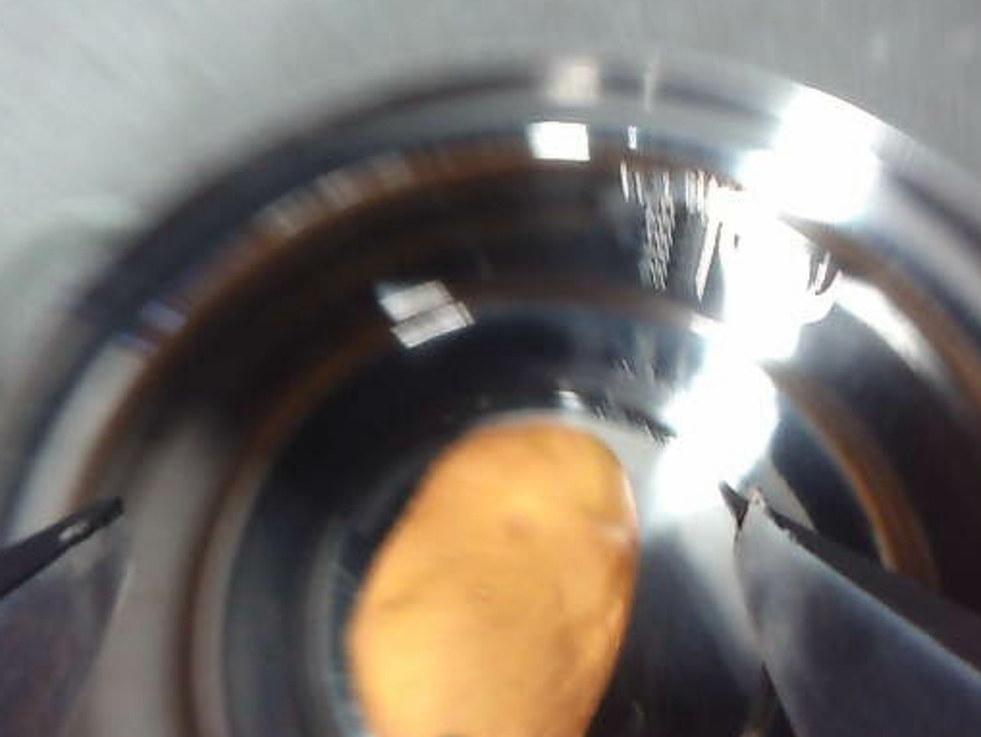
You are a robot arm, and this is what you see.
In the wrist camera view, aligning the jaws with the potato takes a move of 1 centimetre to the right and 4 centimetres down.
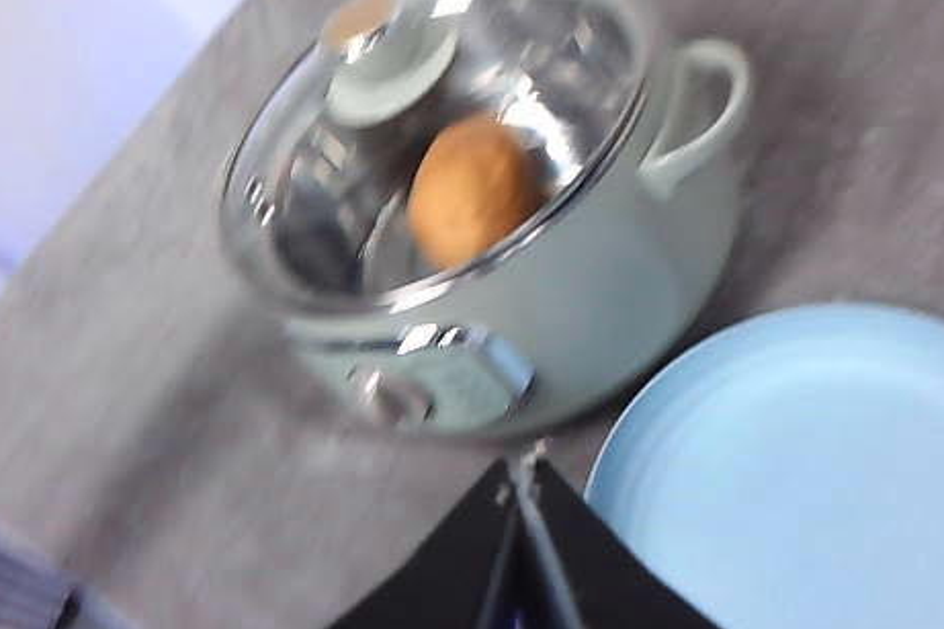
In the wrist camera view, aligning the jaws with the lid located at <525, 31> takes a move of 0 centimetres to the right and 3 centimetres up.
